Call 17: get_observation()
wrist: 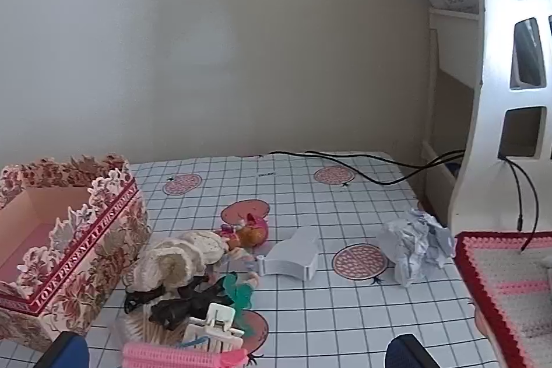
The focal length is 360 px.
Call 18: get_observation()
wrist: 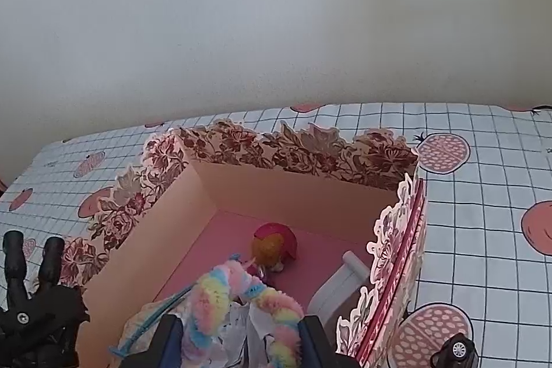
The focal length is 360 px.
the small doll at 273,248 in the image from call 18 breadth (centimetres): 3.8
